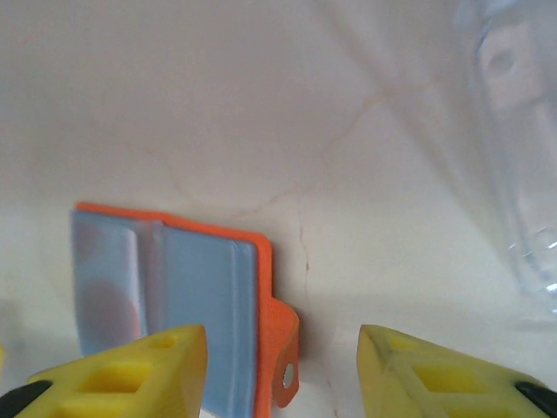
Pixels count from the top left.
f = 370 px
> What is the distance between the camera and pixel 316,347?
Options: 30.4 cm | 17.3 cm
17.3 cm
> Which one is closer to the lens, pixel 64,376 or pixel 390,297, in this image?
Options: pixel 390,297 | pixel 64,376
pixel 64,376
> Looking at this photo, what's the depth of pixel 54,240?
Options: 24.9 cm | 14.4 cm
24.9 cm
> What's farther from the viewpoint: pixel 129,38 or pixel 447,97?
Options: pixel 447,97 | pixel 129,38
pixel 129,38
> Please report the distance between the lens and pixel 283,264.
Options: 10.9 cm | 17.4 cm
17.4 cm
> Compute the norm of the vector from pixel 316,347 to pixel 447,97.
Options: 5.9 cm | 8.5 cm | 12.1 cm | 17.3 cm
12.1 cm
